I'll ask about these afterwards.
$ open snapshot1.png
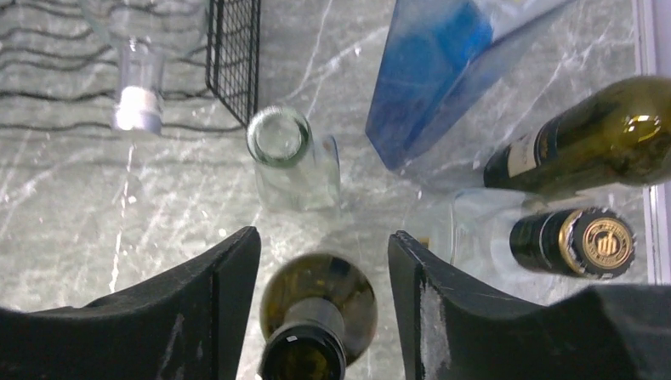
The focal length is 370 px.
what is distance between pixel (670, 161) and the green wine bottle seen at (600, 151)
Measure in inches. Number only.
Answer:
1.4
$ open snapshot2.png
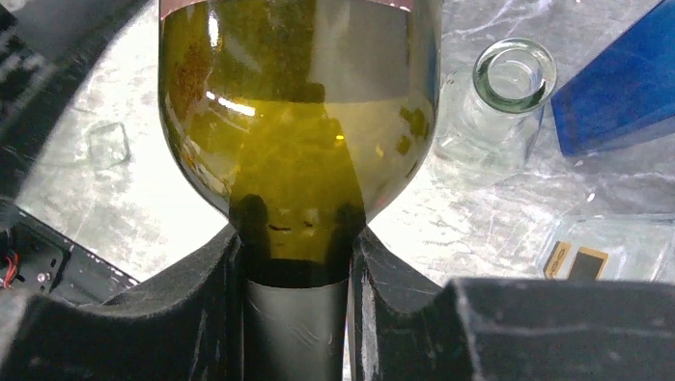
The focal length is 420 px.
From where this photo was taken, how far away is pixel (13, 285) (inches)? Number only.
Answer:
19.5
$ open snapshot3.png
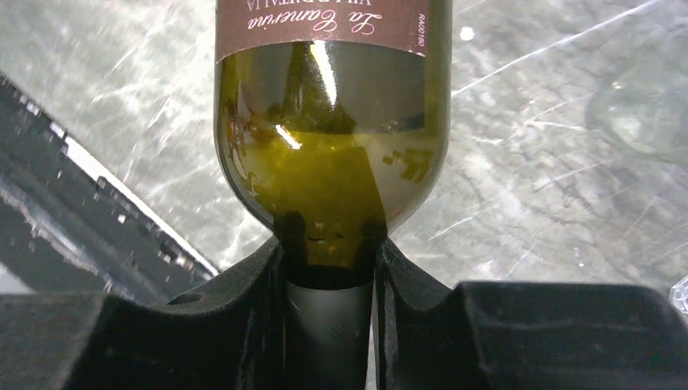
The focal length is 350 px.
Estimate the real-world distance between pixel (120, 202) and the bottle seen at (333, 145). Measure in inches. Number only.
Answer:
9.0
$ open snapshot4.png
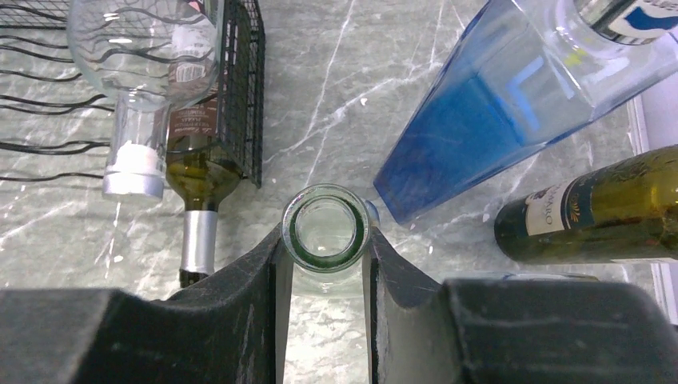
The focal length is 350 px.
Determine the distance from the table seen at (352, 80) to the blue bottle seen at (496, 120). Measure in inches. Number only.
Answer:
11.5
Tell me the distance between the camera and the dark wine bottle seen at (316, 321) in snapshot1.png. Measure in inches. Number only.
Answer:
5.3
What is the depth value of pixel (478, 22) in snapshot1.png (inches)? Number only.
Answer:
6.2
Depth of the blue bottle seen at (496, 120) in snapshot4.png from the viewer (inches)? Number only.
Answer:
6.0
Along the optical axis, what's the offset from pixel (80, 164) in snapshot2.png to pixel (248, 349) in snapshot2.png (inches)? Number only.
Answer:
-14.9
